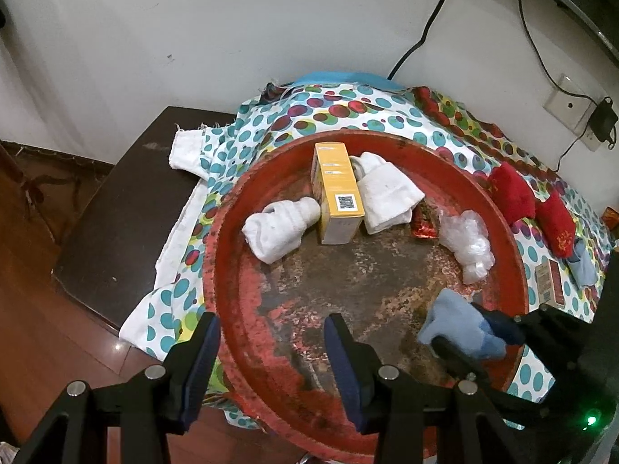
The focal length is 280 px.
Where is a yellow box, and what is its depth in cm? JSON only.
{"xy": [337, 195], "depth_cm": 22.3}
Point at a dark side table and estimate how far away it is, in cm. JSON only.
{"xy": [118, 227], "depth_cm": 44.0}
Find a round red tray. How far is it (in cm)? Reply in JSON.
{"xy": [231, 338], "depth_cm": 20.2}
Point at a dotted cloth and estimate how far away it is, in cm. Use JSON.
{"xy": [321, 114], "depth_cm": 32.2}
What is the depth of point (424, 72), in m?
0.333
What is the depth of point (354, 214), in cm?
21.6
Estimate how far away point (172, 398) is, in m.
0.069
